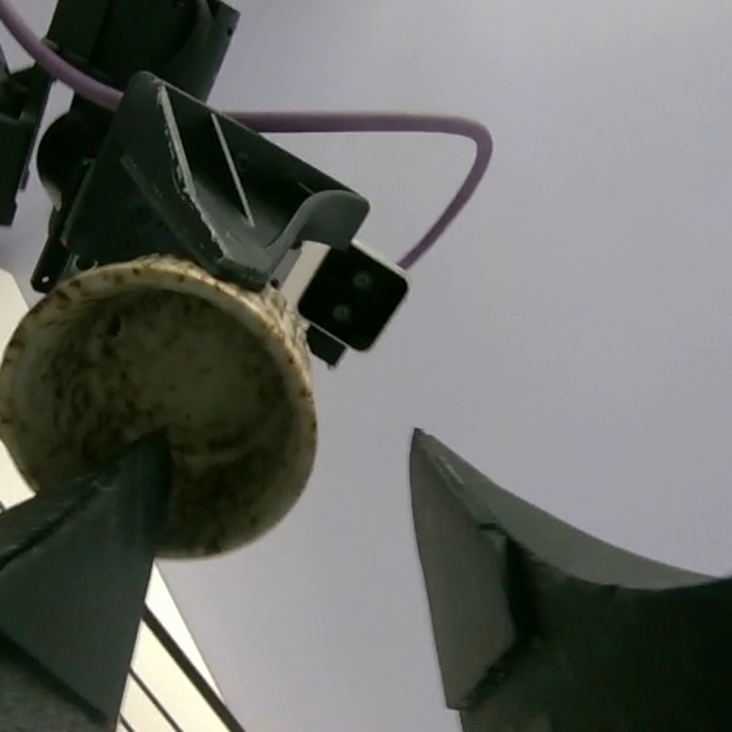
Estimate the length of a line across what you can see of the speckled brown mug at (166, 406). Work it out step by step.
Actual size: about 7.1 cm
Edge pixels: (5, 356), (314, 452)
Size in the image = sqrt((314 - 5)^2 + (452 - 356)^2) = 324 px
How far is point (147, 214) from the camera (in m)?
0.198
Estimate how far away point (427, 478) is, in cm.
12.5
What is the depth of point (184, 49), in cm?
24.6
